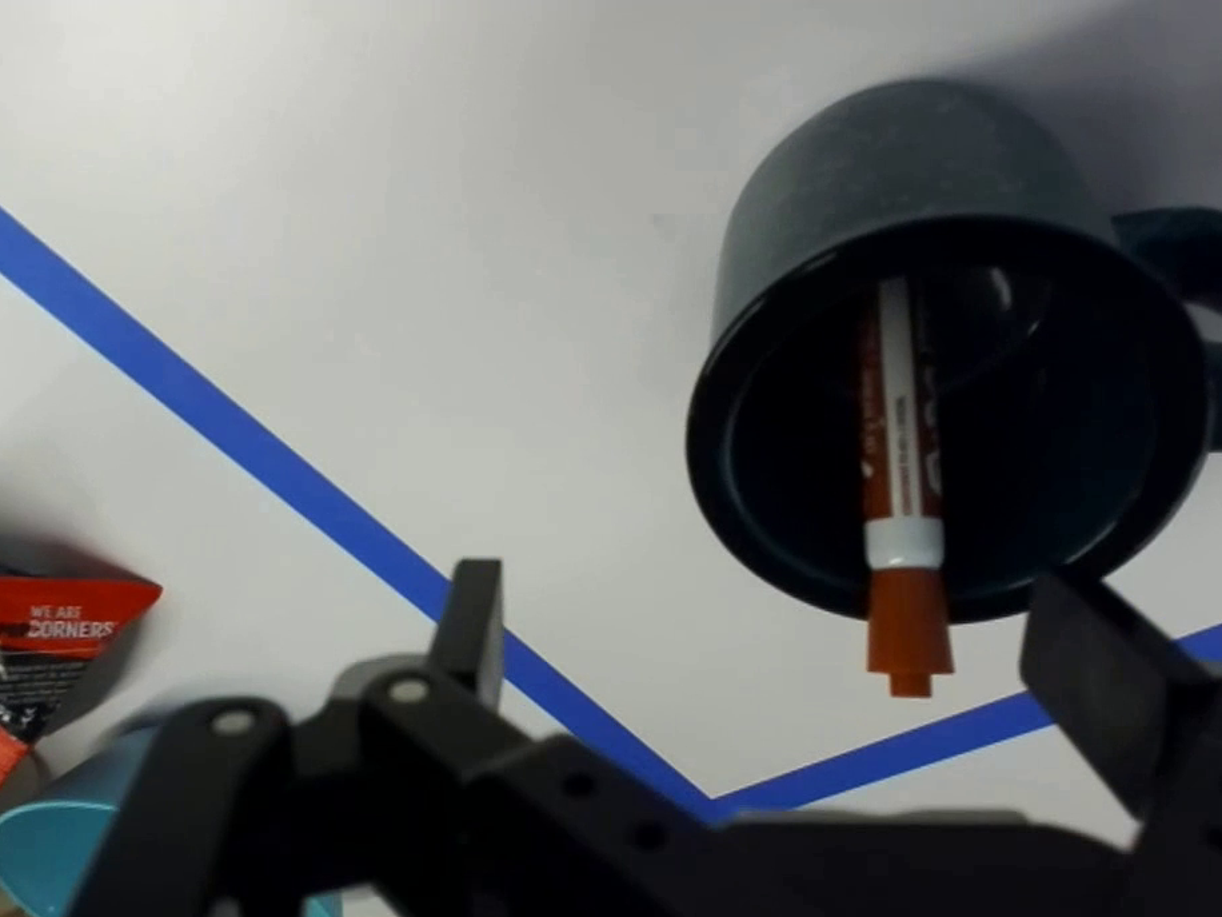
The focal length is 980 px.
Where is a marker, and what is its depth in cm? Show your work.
Position in the image: (902, 495)
Edges: (861, 490), (937, 487)
Size in the image = √((937 − 861)² + (490 − 487)²) = 76 px
True size ≈ 1.7 cm
Distance = focal length × true size / size in the image = 980 × 1.7 / 76 = 21.9 cm
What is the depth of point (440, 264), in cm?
30.2
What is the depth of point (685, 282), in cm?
29.2
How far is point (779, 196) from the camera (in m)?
0.23
